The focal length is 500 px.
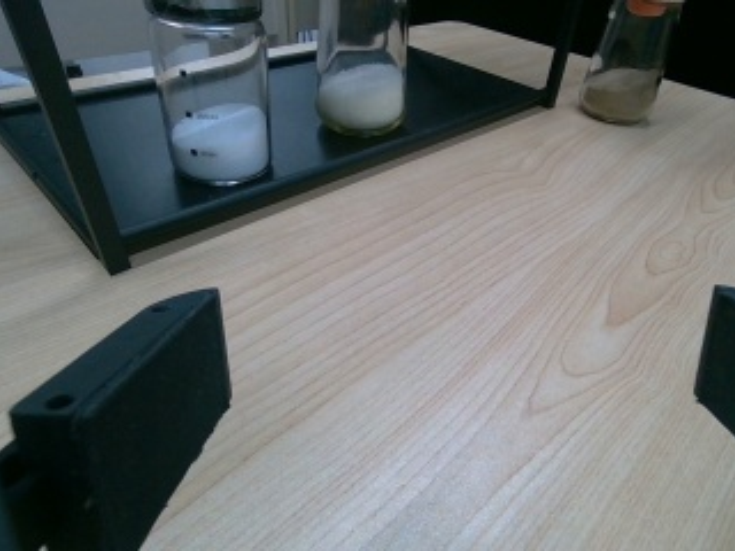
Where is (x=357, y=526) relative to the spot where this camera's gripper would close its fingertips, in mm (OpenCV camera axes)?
(-22, 70, 42)

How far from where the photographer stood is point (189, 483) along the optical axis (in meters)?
0.165

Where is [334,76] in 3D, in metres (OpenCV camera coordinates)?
(-0.023, -0.140, 0.355)

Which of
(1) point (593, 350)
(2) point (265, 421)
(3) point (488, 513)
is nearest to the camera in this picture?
(3) point (488, 513)

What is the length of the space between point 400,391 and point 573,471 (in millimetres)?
70

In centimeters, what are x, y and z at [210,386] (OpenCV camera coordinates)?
(-2.7, 1.9, 8.9)

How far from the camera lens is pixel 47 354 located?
0.209 meters

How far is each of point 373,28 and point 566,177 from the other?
177mm

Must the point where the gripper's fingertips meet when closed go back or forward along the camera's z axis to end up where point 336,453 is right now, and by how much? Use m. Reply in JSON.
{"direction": "forward", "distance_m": 0.063}

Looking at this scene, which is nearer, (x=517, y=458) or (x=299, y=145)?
(x=517, y=458)

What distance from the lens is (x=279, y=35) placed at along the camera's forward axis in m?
1.733

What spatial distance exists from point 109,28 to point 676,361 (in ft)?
5.300

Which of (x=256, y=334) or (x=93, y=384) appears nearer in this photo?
(x=93, y=384)

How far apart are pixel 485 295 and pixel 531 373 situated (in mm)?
54

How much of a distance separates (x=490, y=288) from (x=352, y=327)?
7.8 centimetres

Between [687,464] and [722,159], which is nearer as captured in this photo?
[687,464]

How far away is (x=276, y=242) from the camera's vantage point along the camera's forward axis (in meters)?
0.280

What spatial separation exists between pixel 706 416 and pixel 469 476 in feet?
0.352

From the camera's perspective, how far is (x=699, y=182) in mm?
380

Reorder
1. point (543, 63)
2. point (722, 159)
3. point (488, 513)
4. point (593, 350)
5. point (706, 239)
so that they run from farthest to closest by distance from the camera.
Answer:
point (543, 63), point (722, 159), point (706, 239), point (593, 350), point (488, 513)

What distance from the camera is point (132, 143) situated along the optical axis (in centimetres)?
34.7

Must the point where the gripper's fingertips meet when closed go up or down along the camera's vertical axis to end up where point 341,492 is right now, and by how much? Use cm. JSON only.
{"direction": "down", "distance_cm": 6.3}

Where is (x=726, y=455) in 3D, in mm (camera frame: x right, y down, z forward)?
(137, 69, 178)

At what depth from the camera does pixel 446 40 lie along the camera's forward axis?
2.312ft

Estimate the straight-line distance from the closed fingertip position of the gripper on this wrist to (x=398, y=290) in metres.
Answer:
0.140

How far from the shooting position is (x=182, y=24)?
0.258 meters

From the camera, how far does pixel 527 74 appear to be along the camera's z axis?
581 millimetres
